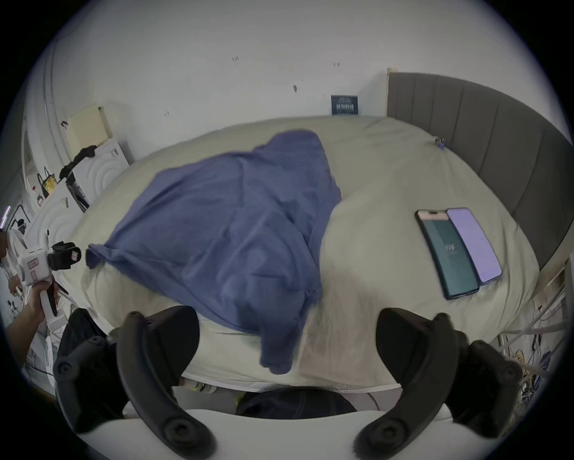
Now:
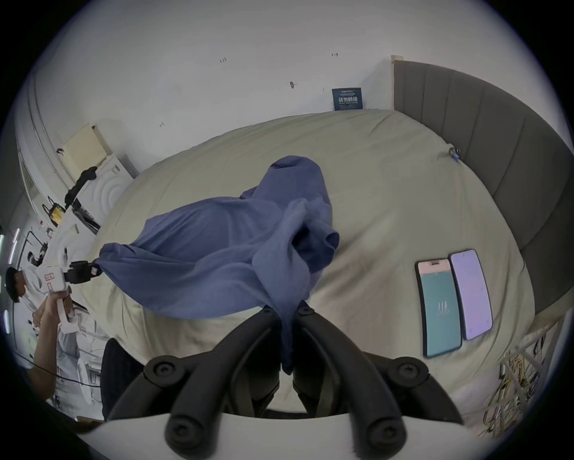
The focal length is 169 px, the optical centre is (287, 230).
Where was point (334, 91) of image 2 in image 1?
[332, 97]
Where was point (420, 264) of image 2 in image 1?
[419, 212]
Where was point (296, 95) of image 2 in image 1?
[297, 98]
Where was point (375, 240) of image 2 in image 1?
[374, 193]
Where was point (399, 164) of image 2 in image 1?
[391, 147]
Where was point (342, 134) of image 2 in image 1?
[339, 127]
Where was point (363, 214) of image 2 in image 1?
[361, 176]
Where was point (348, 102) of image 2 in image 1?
[345, 109]
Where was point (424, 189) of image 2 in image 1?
[414, 164]
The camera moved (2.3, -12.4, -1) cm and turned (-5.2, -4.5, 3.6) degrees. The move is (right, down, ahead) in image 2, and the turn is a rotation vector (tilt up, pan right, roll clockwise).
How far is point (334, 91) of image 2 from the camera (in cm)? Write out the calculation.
In image 1: (332, 97)
Lens distortion: too large to triangulate
Depth by eye ≈ 74.2 cm
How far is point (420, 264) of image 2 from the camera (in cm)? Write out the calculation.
In image 1: (419, 212)
Lens distortion: too large to triangulate
Depth by eye ≈ 22.9 cm
